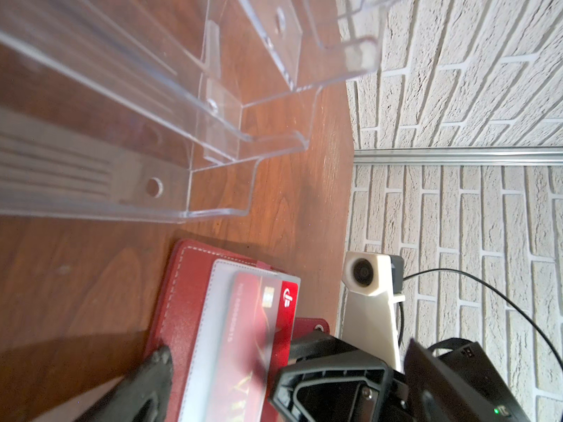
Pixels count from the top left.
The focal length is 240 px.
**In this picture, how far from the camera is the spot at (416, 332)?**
About 0.581 meters.

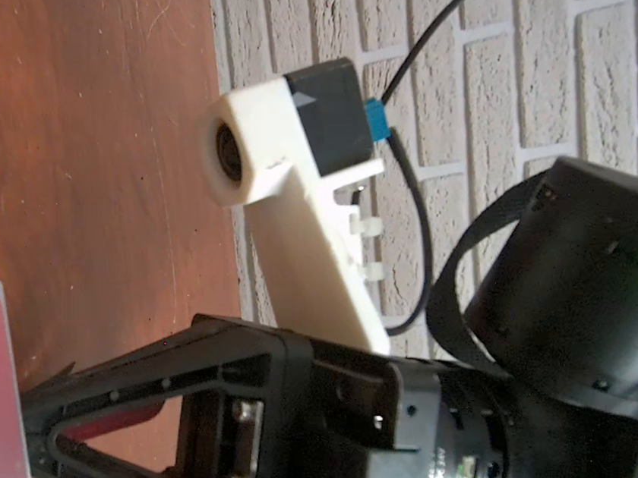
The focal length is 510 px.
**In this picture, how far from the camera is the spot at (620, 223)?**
About 0.182 meters.

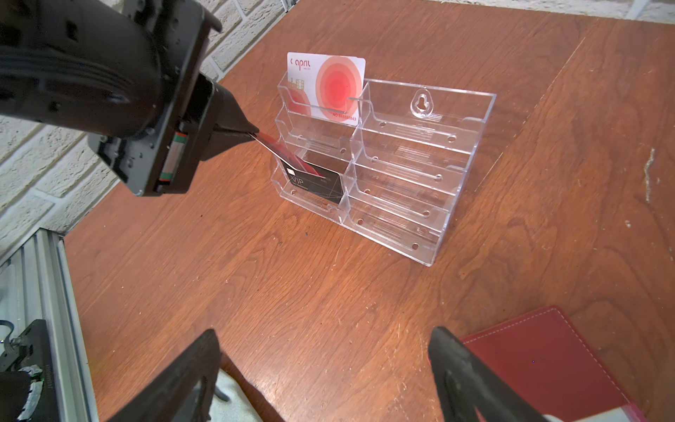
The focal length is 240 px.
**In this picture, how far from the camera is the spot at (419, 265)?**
About 0.229 meters.

